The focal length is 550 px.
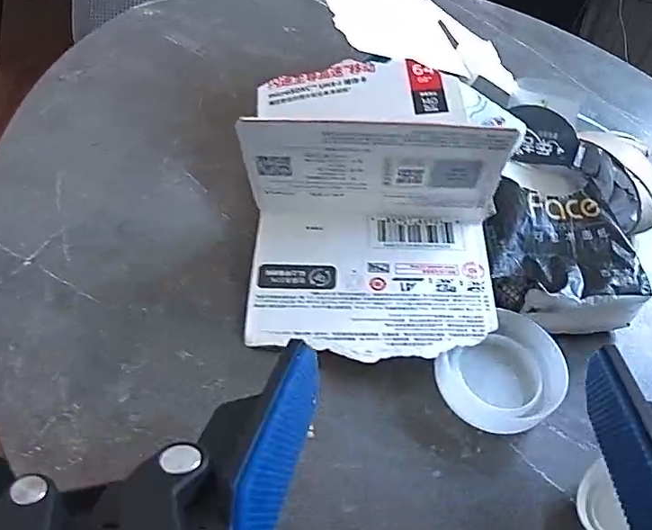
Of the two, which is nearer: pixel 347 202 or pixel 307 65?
pixel 347 202

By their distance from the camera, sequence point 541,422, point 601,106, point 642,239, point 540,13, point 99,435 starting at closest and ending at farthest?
point 99,435 → point 541,422 → point 642,239 → point 601,106 → point 540,13

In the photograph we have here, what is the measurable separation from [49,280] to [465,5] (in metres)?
0.362

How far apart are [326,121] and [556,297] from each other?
3.54 inches

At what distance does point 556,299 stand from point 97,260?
0.479 ft

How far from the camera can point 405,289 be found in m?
0.164

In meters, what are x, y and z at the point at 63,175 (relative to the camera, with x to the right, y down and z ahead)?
(-0.098, -0.030, 0.186)

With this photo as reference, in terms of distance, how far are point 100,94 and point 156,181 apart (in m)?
0.063

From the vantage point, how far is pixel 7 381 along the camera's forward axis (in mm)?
132

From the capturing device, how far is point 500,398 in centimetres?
15.4

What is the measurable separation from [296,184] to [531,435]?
10.5 cm

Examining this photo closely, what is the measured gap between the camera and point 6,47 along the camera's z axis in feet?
3.687

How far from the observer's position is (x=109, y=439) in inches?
5.11

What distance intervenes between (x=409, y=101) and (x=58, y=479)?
162mm

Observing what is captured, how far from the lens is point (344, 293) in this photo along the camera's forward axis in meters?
0.164

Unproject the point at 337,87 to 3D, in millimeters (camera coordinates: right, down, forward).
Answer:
(3, -63, 193)

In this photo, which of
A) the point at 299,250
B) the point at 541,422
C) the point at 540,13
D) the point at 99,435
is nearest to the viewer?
the point at 99,435

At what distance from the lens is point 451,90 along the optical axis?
7.36 inches

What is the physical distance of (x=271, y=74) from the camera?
0.256 metres

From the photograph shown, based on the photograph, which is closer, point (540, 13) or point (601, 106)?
point (601, 106)

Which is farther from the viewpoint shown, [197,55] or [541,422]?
[197,55]

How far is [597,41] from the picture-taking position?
4.975 feet

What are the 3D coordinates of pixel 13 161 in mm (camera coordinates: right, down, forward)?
(-122, -35, 184)
